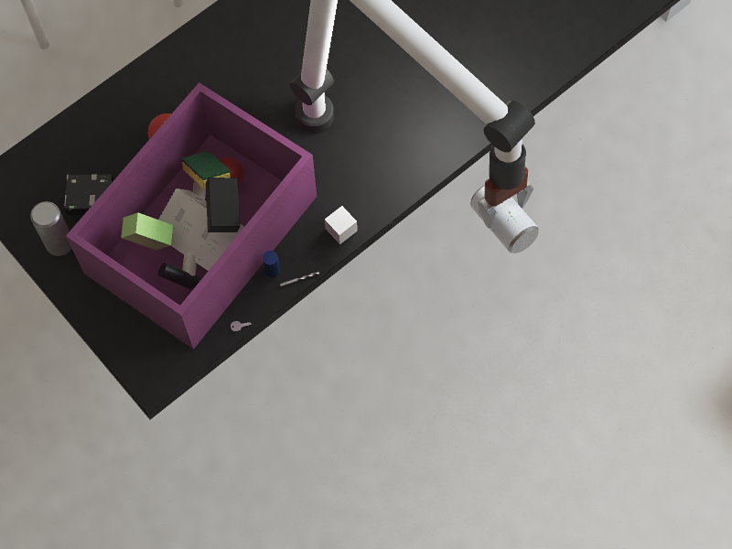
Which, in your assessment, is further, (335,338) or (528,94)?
(335,338)

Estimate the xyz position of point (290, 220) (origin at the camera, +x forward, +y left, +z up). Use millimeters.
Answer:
(2731, 141, 100)

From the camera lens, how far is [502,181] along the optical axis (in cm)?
242.3

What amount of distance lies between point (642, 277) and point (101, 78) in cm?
152.0

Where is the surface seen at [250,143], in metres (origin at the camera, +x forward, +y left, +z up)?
(2.738, 0.217, 0.246)

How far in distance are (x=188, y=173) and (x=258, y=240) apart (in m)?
0.202

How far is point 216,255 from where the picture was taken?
2.660m

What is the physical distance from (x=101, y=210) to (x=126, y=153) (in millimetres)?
252

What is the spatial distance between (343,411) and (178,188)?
944 mm

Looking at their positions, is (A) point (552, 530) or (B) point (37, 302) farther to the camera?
(B) point (37, 302)

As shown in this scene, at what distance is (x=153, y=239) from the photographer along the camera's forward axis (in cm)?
262.4

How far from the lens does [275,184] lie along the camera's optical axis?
2792 millimetres

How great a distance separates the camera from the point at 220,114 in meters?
2.714

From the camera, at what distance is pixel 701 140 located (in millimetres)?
3809

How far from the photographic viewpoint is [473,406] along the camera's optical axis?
3535 millimetres

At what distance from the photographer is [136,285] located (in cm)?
253.5
